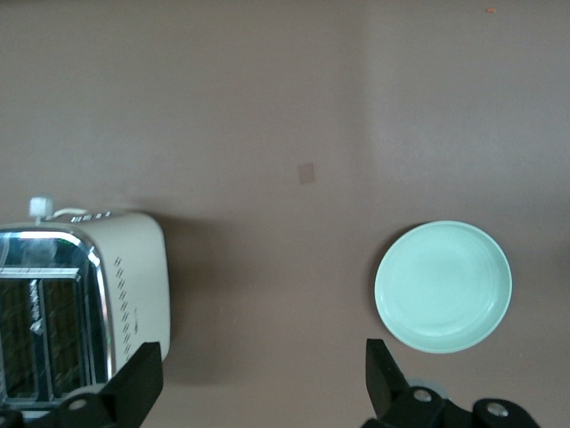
Fingertips to the pale mint-green plate at (x=443, y=285), what's the distance?
Answer: 43.4 centimetres
Is the toaster at (x=84, y=275) located on the left relative to the gripper in this image? Yes or no?
Answer: Yes
Along the direction of approach, how far does the toaster at (x=84, y=275) lie ahead of the tips?
Answer: 19.3 centimetres
